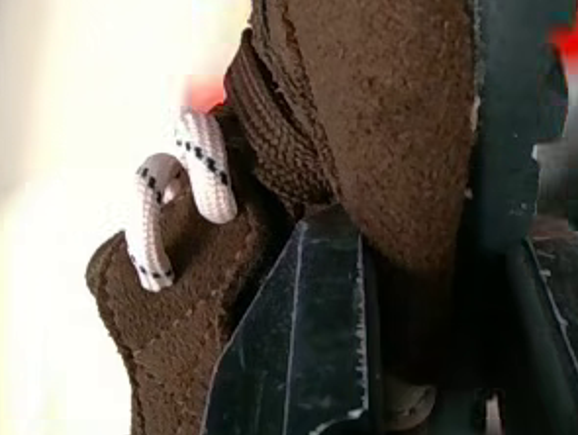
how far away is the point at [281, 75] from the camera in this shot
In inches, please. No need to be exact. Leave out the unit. 4
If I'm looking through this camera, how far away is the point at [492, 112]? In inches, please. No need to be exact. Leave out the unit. 3
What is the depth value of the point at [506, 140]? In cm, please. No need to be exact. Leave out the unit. 7
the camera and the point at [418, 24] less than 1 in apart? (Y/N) N
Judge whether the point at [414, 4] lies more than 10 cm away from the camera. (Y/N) N
